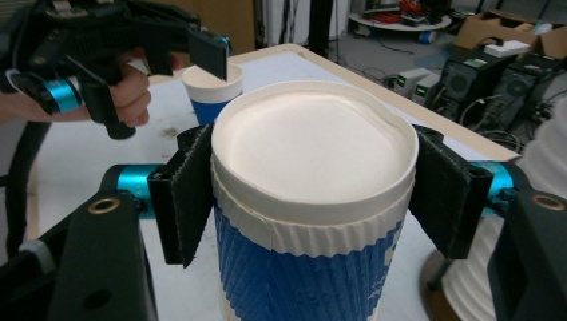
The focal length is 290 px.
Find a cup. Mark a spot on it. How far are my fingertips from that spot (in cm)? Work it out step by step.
Where the fingertips would meet: pixel (306, 177), depth: about 11.2 cm
Cup: pixel (211, 91), depth: about 35.0 cm
Forward = object depth - fingertip depth = 35.0 - 11.2 = 23.8 cm
Right of the fingertips: about -9.5 cm
Down from the fingertips: about -8.9 cm
Straight-line distance = sqrt(forward^2 + right^2 + down^2) = sqrt(23.8^2 + (-9.5)^2 + (-8.9)^2) = 27.1 cm
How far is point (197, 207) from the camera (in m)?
0.088
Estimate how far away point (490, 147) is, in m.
0.407
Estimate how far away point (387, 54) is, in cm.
241.4
